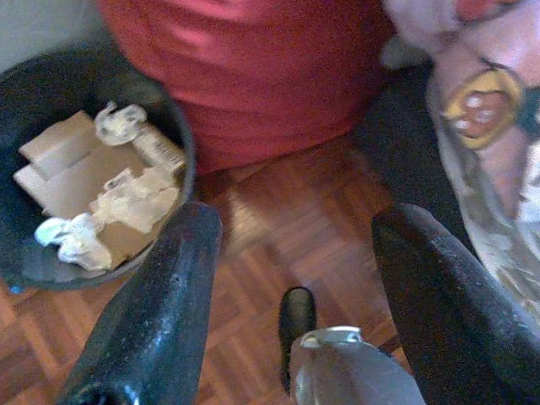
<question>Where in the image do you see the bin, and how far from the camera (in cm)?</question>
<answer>x=51, y=85, 47 centimeters</answer>
